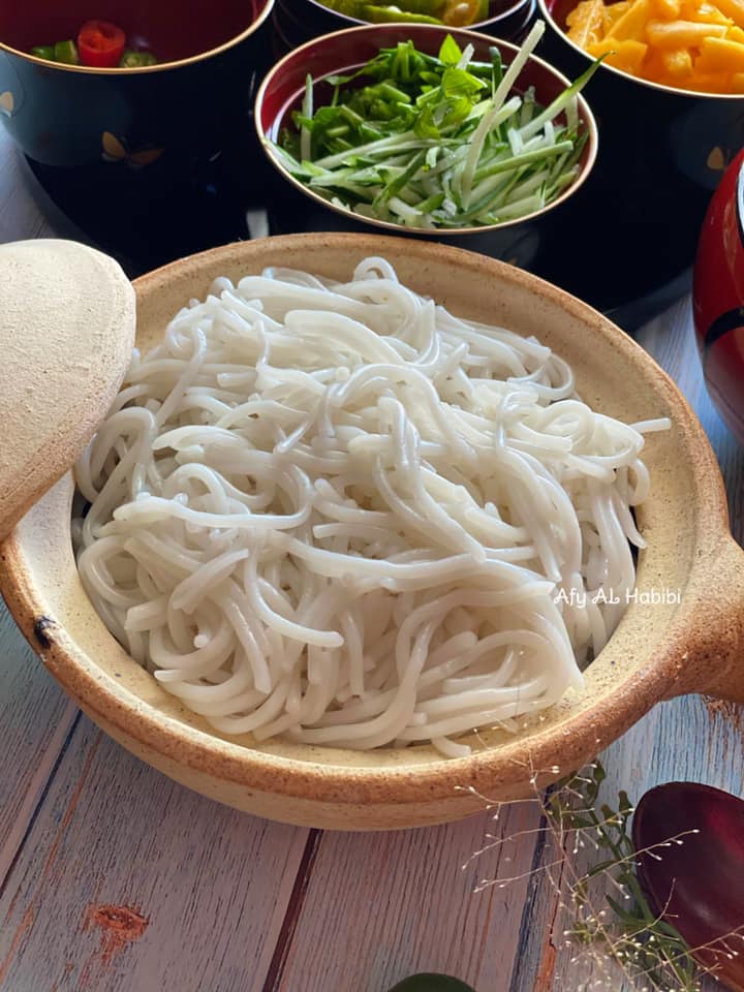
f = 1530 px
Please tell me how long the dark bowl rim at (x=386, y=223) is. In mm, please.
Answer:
113
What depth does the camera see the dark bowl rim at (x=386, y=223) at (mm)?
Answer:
488
